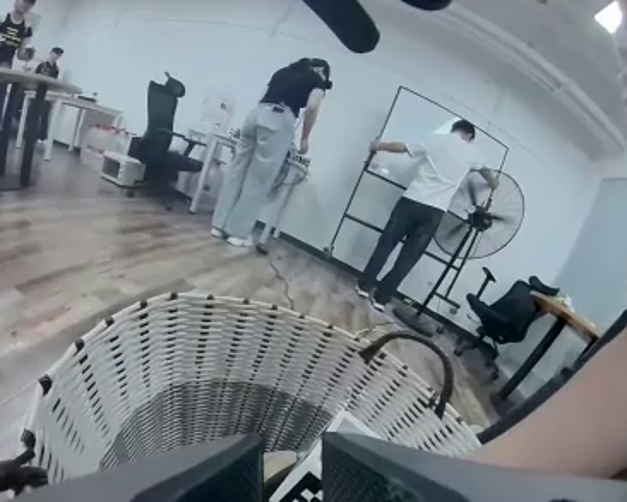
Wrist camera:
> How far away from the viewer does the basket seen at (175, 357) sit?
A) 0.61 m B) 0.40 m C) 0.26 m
C
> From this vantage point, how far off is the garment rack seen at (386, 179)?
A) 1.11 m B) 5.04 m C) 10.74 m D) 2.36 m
D
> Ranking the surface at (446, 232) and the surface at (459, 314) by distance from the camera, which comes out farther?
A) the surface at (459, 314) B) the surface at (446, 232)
A
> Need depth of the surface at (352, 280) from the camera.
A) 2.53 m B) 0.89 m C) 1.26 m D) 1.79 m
A
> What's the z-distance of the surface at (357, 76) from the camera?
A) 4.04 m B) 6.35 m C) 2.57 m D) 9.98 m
C
